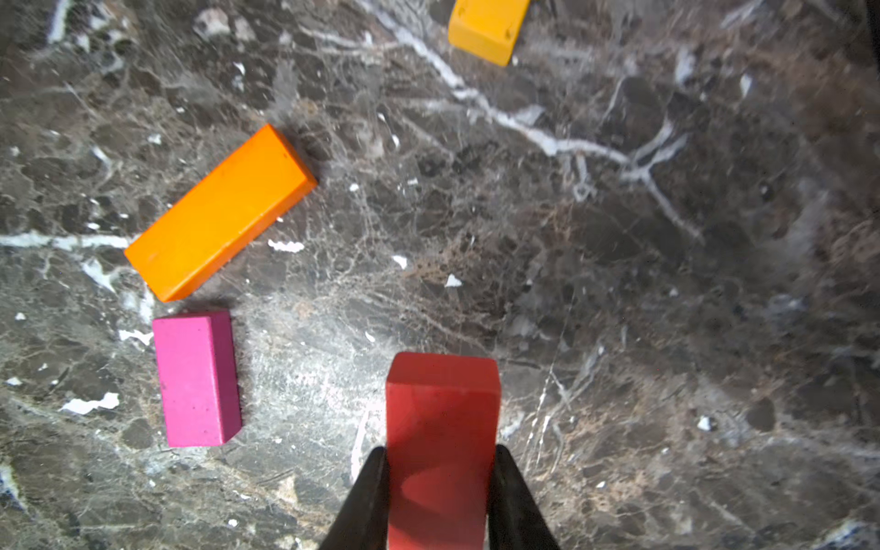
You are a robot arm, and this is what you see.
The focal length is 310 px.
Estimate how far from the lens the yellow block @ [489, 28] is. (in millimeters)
About 132 mm from the camera.
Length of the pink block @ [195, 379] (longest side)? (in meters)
My estimate is 0.06 m.
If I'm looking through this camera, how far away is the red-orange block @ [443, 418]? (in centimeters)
Around 8 cm.
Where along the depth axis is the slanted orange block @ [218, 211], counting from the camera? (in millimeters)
It's about 142 mm away.
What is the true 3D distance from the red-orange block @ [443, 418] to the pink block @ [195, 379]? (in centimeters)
Roughly 14 cm.
